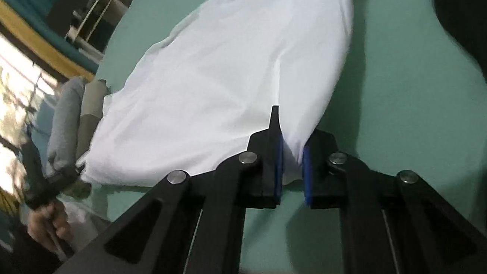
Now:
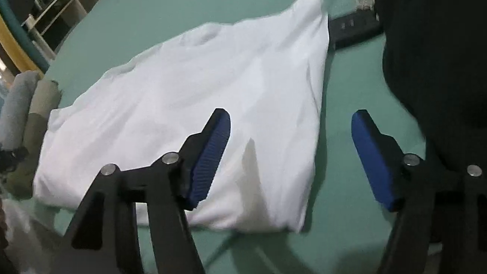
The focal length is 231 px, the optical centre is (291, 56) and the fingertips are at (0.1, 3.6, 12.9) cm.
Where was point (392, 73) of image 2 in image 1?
[444, 8]
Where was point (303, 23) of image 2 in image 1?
out of view
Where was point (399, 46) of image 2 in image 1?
out of view
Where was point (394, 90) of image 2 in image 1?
[447, 26]
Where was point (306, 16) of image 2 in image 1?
out of view
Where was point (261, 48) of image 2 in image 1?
out of view
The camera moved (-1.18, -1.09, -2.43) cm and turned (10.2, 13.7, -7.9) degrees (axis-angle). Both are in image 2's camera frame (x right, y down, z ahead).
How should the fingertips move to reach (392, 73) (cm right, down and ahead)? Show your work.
Same point in image 1: (444, 8)
Lens distortion: too large to triangulate
Estimated depth ≈ 16.9 cm
Right of the camera ≈ 7.9 cm
Down from the camera ≈ 1.4 cm
Offset = (right, down, depth) − fingertips = (7.9, 1.4, 16.9) − (0.1, 3.6, 12.9) = (7.8, -2.2, 4.0) cm
Is that point where the fingertips would close? no
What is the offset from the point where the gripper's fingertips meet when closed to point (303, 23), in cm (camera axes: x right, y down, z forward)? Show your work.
Same point in image 1: out of view, so can't triangulate
Estimated depth ≈ 23.9 cm
Right of the camera = (x − centre x) × depth / focal length = (303 − 291) × 23.9 / 231 = 1.2 cm
Down from the camera = (y − centre y) × depth / focal length = (23 − 56) × 23.9 / 231 = -3.4 cm
Offset = (right, down, depth) − fingertips = (1.2, -3.4, 23.9) − (0.1, 3.6, 12.9) = (1.1, -7.0, 11.0) cm
Is that point where the fingertips would close? no
